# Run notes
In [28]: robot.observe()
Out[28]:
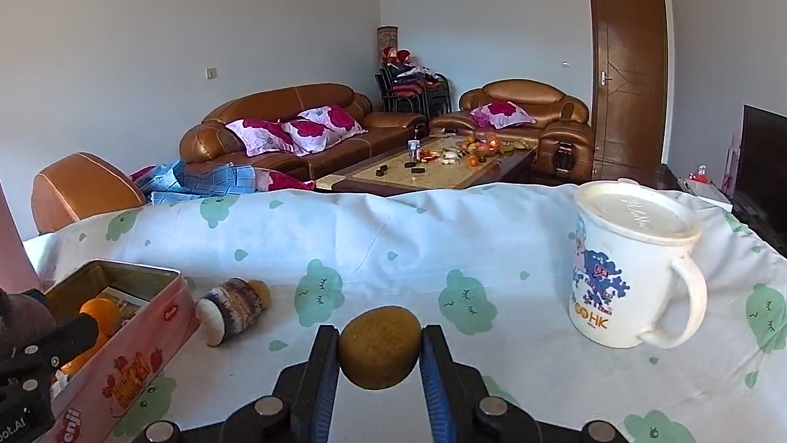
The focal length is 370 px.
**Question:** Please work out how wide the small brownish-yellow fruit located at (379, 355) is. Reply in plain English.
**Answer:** The true width of the small brownish-yellow fruit located at (379, 355) is 2.6 centimetres.

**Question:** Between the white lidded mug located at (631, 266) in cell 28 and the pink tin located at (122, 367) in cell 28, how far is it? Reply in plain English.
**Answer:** The 3D distance between the pink tin located at (122, 367) in cell 28 and the white lidded mug located at (631, 266) in cell 28 comes to 33.4 centimetres.

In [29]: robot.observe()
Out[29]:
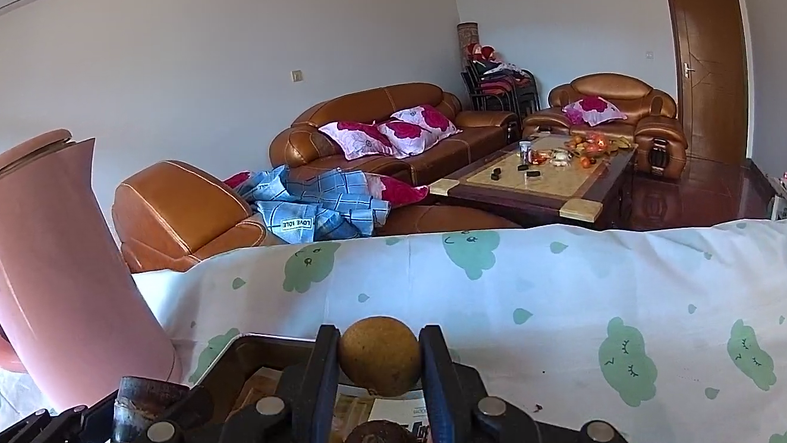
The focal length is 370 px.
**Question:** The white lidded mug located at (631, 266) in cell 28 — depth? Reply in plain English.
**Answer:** The estimated depth of the white lidded mug located at (631, 266) in cell 28 from the camera is 18.4 centimetres.

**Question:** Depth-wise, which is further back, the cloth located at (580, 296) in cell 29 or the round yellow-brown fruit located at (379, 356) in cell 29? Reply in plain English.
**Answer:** Looking at the cloth located at (580, 296) in cell 29 and the round yellow-brown fruit located at (379, 356) in cell 29, the one further back is the cloth.

